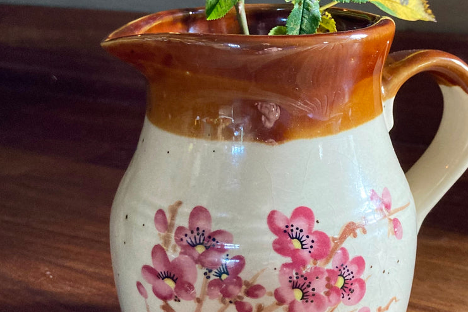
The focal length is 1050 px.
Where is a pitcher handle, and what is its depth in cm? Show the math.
Position in the image: (451, 124)
Edges: (419, 226), (437, 51)
Size in pixels = √((437 − 419)² + (226 − 51)²) = 176 px
True size ≈ 7.3 cm
Distance = focal length × true size ÷ size in pixels = 1050 × 7.3 ÷ 176 = 43.6 cm
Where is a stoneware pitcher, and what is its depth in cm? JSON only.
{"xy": [274, 215], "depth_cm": 36.5}
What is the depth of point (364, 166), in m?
0.383
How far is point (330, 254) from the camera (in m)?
0.369
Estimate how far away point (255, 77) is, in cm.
36.1
